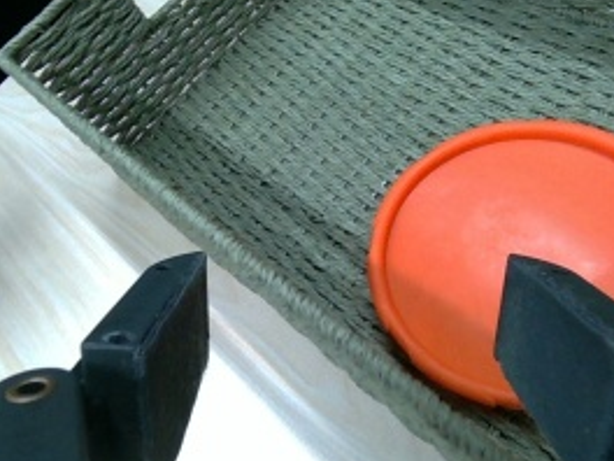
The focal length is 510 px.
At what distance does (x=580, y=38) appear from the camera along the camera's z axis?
0.304m

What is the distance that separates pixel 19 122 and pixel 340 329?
447mm

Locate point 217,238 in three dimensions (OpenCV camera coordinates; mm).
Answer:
(-32, 3, 180)

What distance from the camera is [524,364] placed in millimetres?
91

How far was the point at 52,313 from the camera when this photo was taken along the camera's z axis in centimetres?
35.3

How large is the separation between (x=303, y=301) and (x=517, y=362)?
75 millimetres

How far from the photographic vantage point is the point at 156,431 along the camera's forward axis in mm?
71

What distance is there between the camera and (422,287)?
0.251m

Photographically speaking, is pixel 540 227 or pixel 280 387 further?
pixel 280 387

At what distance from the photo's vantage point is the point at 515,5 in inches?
13.01

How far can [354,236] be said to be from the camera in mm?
295

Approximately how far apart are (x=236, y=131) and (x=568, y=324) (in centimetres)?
31.4

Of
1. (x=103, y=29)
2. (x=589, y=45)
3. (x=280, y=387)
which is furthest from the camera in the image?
(x=103, y=29)

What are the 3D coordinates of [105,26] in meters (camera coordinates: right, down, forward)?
(-0.129, -0.131, 0.328)

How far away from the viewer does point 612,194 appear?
24.0 cm

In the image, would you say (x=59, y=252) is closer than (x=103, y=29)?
No

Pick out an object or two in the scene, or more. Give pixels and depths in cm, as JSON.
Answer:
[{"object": "plate", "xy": [531, 233], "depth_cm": 24.5}]
